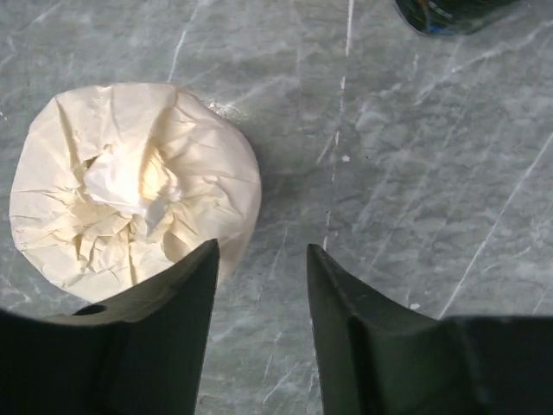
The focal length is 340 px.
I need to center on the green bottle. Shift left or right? right
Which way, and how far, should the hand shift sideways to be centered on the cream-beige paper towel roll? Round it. 0.05 m left
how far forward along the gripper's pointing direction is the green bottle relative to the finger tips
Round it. roughly 0.17 m
